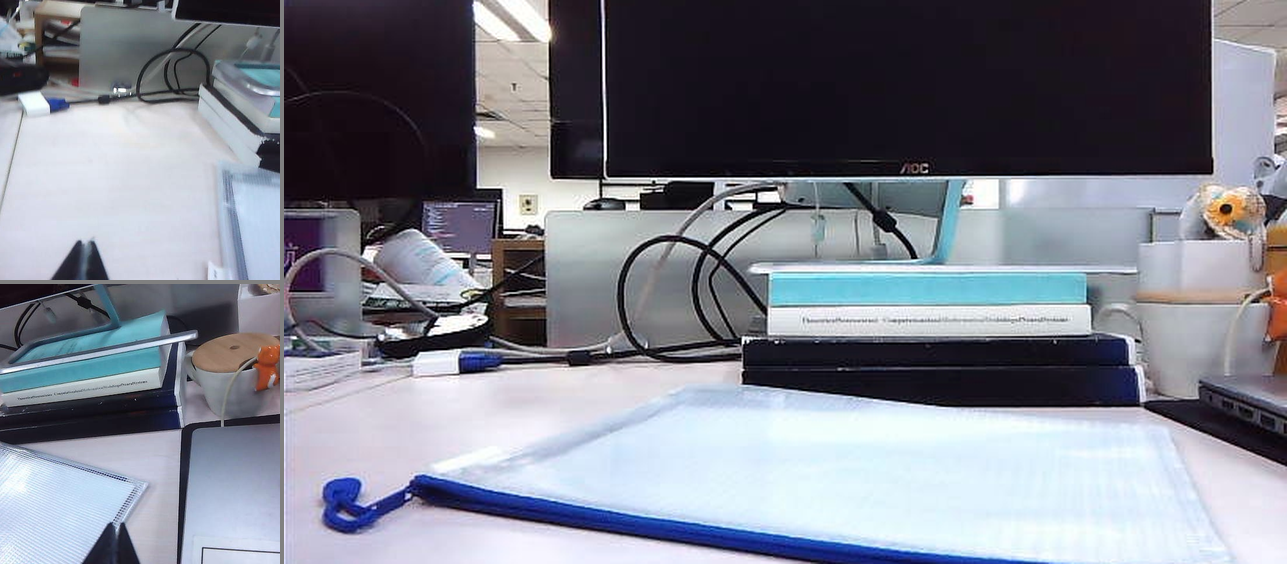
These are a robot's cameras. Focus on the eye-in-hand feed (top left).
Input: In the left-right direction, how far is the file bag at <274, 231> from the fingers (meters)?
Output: right 0.177m
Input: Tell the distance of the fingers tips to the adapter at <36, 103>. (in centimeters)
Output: ~41.7cm
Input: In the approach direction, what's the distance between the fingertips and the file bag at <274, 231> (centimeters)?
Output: ~16.0cm
